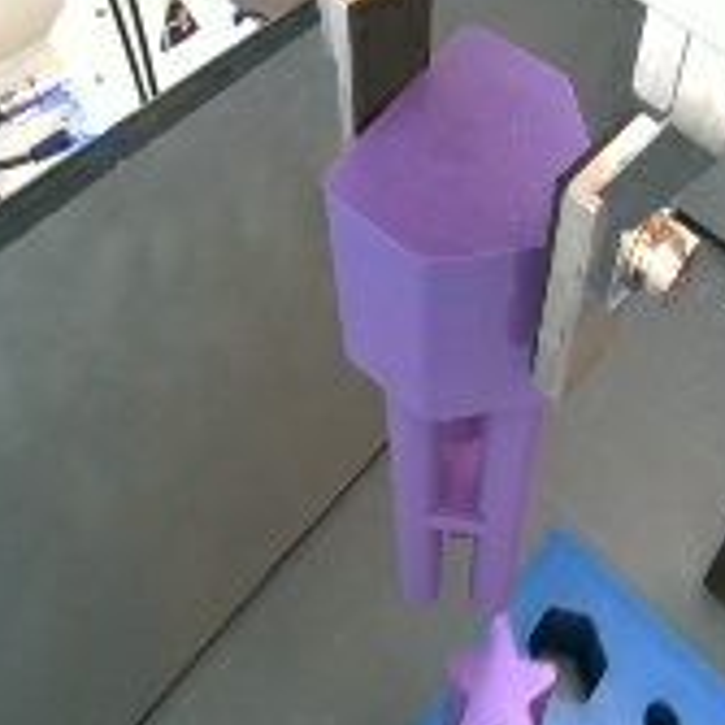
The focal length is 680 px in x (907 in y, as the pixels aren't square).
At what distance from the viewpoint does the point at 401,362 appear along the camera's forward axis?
147mm

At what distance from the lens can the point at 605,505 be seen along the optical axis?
454 millimetres

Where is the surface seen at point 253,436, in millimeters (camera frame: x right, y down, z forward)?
(-69, 36, 443)

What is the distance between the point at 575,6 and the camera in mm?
578

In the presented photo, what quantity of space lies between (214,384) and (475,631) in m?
0.200

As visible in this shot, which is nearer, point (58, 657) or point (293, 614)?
point (58, 657)

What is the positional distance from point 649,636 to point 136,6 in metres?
0.474

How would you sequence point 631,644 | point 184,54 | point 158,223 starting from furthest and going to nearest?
1. point 184,54
2. point 158,223
3. point 631,644

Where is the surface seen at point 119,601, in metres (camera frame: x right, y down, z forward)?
(-0.140, 0.104, 0.404)

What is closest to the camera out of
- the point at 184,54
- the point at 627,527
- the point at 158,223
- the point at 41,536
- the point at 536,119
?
the point at 536,119

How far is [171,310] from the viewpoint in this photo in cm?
42.1

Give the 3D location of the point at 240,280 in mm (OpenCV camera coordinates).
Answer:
(-76, -39, 440)

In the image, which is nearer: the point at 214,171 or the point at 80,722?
the point at 80,722

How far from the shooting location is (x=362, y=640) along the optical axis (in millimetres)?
425

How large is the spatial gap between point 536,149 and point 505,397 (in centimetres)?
4.1

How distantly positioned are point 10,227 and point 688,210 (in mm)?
511

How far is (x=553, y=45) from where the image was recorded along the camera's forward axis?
566 millimetres

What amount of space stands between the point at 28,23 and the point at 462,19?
2.031 feet

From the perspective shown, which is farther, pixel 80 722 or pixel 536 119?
pixel 80 722

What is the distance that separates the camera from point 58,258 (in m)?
0.394

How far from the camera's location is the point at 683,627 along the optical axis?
1.337 feet

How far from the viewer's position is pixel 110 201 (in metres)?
0.407

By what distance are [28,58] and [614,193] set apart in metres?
0.777
